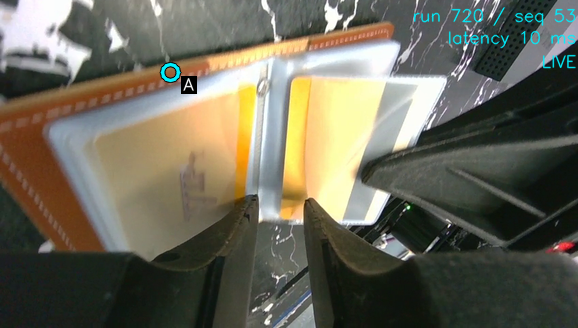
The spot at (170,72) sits 8.4cm from the gripper's fingertips.
